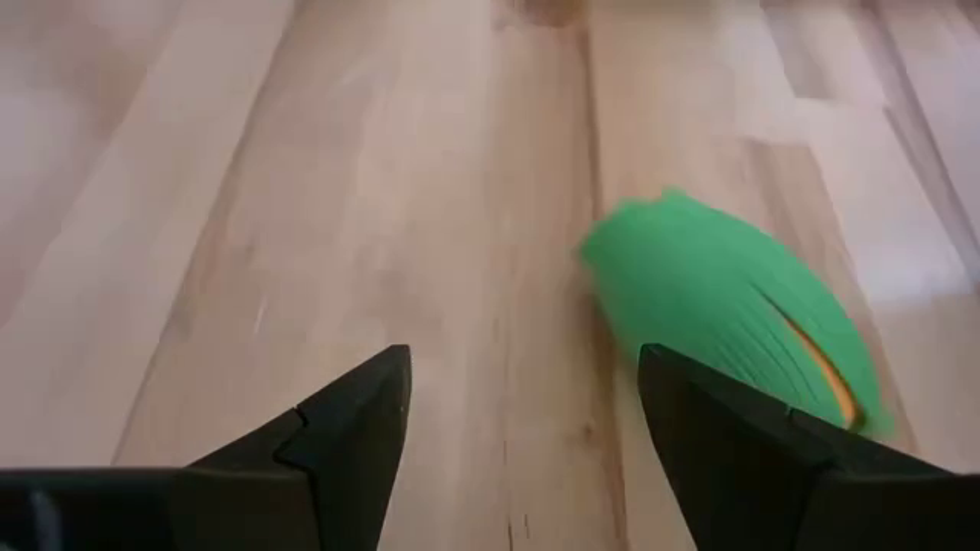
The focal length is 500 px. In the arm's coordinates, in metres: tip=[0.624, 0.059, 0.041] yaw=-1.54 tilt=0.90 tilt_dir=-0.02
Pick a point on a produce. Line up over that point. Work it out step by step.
Produce: at (720, 312)
Going straight down, the gripper lands at: (515, 416)
Gap right in the image ≈ 0.051 m
Gap up in the image ≈ 0.017 m
Image right, in the arm's axes = (cos(yaw), sin(yaw)) = (cos(-1.54), sin(-1.54)) = (0.031, -1.000)
Image up, in the arm's axes = (-sin(yaw), cos(yaw)) = (1.000, 0.031)
Move = gap right × image right + gap up × image up = 0.051 × (0.031, -1.000) + 0.017 × (1.000, 0.031) = (0.019, -0.050) m
Target = tip + move = (0.624, 0.059) + (0.019, -0.050) = (0.643, 0.009) m
Length of the move = √(0.019² + (-0.050)²) = 0.053 m
Lined up before moving (within 0.02 m)? 0.053 ≥ 0.02, so no
